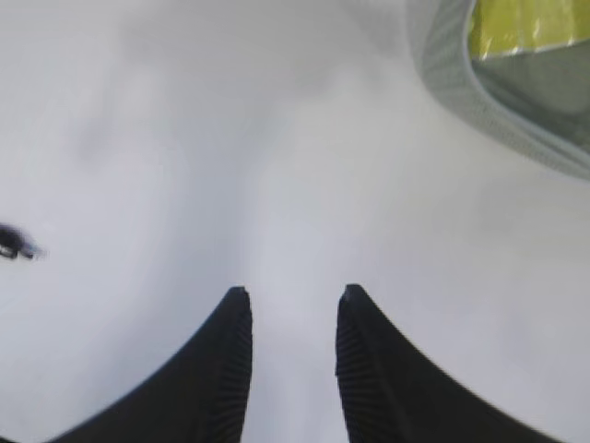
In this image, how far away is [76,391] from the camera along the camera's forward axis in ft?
0.969

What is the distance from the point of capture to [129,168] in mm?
282

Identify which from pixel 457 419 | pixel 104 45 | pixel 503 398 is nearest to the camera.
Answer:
pixel 457 419

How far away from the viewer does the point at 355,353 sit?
0.310ft

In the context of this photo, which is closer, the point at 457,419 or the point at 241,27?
the point at 457,419

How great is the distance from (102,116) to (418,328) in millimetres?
246

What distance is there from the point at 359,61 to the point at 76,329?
248mm

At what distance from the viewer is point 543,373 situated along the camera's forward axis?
12.60 inches

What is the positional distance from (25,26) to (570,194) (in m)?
0.360

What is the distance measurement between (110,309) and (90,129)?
113 millimetres

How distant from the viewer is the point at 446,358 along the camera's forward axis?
0.313 meters

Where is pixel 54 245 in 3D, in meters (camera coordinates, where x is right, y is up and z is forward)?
(-0.150, -0.025, 0.283)

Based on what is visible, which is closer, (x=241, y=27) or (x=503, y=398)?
(x=241, y=27)

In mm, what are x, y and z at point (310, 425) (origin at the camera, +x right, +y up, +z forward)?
(9, -151, 311)

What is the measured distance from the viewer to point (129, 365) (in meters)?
0.296

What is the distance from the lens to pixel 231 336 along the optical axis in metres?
0.090

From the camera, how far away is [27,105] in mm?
273

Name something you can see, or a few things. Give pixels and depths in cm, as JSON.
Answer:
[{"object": "yellow scrap", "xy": [525, 22], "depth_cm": 27.9}]
